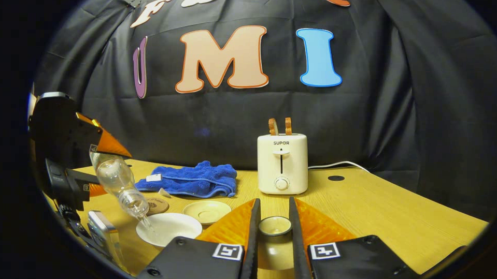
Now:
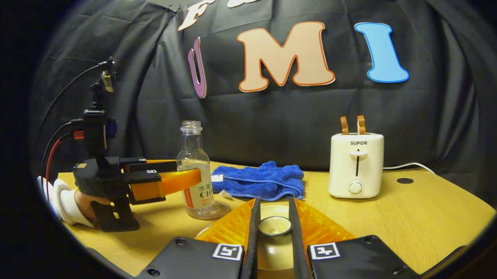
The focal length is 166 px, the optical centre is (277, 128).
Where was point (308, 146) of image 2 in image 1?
[238, 146]
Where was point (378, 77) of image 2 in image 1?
[310, 82]
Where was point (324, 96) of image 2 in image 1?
[257, 98]
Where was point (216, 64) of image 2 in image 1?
[157, 65]
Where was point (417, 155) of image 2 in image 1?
[347, 154]
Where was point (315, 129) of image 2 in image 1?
[246, 129]
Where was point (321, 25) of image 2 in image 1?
[263, 29]
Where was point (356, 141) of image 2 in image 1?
[279, 141]
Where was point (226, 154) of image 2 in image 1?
[161, 154]
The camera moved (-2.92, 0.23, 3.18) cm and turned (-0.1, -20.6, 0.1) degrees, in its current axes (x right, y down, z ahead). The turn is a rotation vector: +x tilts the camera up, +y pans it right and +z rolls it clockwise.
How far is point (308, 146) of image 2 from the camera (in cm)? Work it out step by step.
Same point in image 1: (238, 146)
Lens distortion: small
Corrected for the turn = (238, 146) rotated by (0.1, 20.6, -0.1) degrees = (299, 145)
Shift in x = 299 − 308 = -9 px, too small to triangulate
Depth by eye ≈ 59.7 cm
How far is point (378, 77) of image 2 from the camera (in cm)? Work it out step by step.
Same point in image 1: (310, 82)
Lens distortion: too large to triangulate
Depth by eye ≈ 47.8 cm
